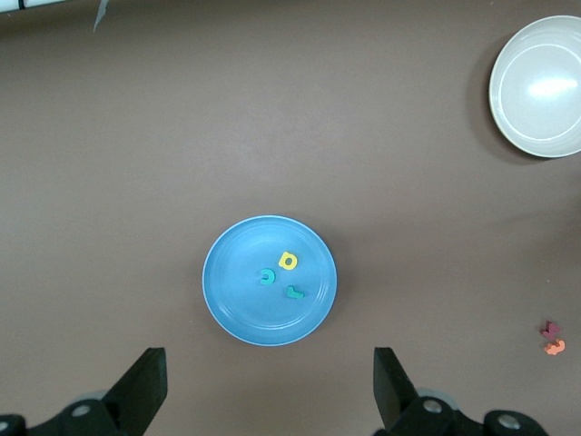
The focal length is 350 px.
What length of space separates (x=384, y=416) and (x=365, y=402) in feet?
1.64

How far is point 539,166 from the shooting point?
1.775 ft

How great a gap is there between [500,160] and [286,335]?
16.70 inches

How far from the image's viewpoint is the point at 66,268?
1.732 ft

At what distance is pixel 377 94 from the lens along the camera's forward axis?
1.702 feet

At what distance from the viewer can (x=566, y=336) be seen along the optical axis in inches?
22.52

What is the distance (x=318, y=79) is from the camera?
51.3cm

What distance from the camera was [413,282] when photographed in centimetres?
55.2

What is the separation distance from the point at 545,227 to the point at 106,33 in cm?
72.1

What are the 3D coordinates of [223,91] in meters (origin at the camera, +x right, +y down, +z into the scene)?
(-0.101, -0.190, 0.510)

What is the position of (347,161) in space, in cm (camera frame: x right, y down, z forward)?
(8.1, -9.1, 52.7)

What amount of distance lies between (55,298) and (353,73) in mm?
562

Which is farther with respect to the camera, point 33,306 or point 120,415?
point 33,306

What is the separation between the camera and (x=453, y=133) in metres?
0.53

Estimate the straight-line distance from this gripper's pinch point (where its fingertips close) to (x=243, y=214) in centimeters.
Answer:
37.9

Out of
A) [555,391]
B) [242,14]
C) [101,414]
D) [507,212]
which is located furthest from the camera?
[555,391]

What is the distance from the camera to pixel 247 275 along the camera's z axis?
1.747 ft

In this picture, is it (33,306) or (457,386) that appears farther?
(457,386)

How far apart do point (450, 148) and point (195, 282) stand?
0.44 meters

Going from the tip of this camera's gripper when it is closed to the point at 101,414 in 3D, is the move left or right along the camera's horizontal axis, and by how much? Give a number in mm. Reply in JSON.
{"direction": "left", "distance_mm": 46}

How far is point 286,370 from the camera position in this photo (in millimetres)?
559

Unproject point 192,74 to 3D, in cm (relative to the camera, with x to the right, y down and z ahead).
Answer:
(-14.5, -21.2, 50.6)

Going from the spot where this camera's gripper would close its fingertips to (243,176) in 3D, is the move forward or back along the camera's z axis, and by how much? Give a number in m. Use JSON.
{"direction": "forward", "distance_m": 0.360}

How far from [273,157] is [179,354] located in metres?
0.34

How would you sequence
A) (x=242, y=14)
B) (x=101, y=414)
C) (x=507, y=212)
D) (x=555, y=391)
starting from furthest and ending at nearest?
1. (x=555, y=391)
2. (x=507, y=212)
3. (x=242, y=14)
4. (x=101, y=414)

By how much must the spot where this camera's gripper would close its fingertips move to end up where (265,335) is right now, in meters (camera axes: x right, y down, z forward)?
(-0.032, 0.110, 0.368)

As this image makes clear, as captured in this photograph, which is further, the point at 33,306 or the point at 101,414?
the point at 33,306
